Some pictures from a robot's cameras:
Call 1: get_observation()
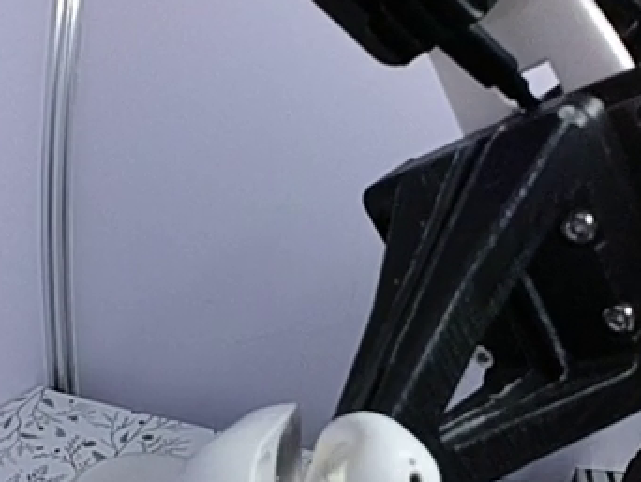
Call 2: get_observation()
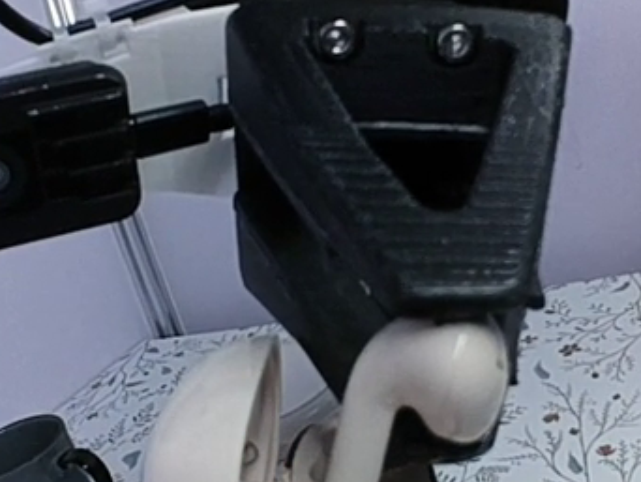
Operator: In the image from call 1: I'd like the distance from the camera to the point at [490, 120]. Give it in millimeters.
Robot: Approximately 159 millimetres
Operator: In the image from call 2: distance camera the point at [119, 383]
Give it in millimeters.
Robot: Approximately 715 millimetres
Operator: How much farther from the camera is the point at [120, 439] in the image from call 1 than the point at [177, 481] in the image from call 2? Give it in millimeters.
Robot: 670 millimetres
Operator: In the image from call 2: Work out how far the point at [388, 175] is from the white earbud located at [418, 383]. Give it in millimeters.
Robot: Approximately 27 millimetres
